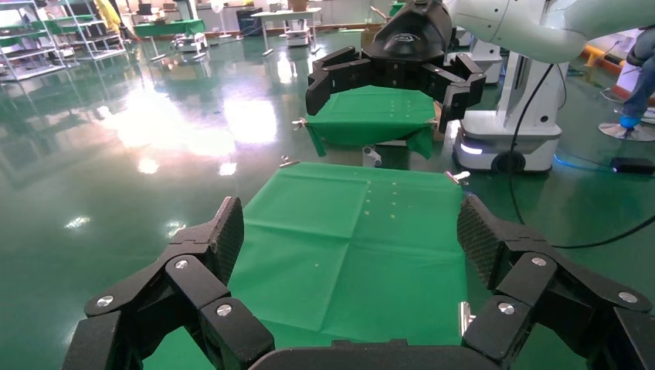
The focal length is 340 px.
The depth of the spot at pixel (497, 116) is 2.59 meters.
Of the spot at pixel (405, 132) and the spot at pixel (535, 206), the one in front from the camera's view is the spot at pixel (405, 132).
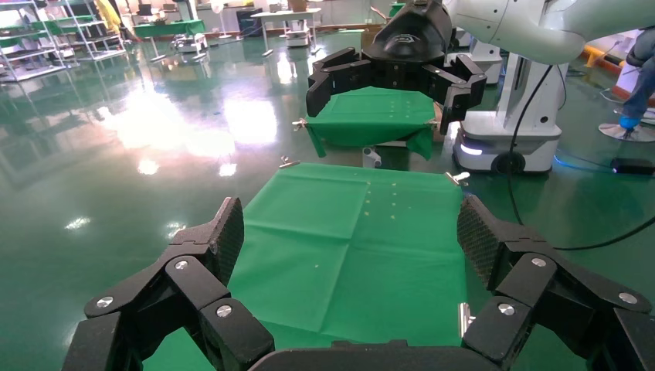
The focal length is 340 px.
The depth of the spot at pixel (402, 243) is 0.87 meters.
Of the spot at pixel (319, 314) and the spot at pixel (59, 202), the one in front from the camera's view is the spot at pixel (319, 314).
